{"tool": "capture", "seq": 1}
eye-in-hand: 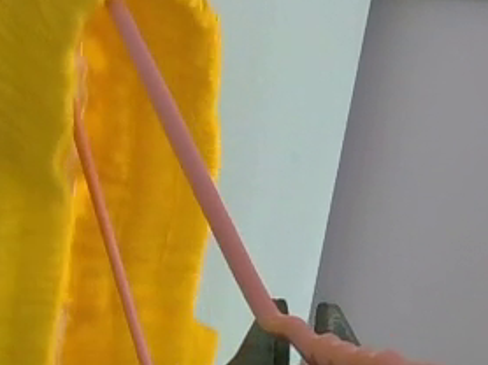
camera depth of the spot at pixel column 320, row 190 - 82 cm.
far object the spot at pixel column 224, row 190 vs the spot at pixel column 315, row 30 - The spot at pixel column 315, row 30.
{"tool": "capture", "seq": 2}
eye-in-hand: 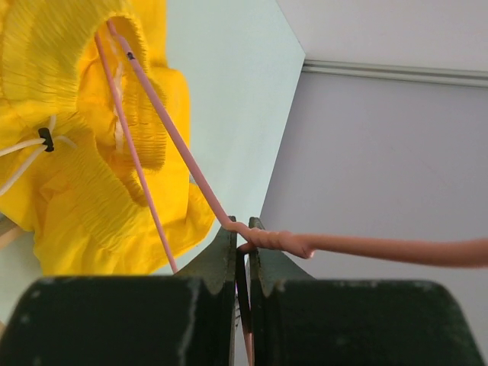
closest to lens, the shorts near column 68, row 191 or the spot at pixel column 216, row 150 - The shorts near column 68, row 191.
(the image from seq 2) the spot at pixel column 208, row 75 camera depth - 51 cm.
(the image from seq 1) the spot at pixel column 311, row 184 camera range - 80 cm.
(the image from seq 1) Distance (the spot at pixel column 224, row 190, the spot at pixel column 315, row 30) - 22 cm.
